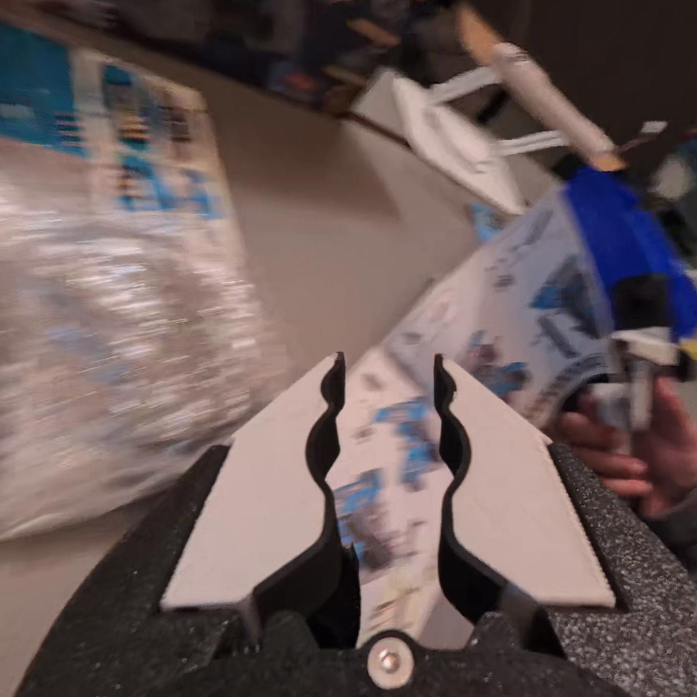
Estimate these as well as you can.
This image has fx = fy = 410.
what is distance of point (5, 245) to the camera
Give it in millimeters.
176 mm
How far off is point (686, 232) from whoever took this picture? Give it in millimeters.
1644 mm
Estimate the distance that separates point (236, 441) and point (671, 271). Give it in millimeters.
859 mm
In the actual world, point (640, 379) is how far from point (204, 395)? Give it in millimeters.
249 mm
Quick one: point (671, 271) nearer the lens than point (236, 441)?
no
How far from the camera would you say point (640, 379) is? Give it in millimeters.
236 mm
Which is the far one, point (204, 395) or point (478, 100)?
point (478, 100)
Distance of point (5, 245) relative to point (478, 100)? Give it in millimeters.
3730 mm
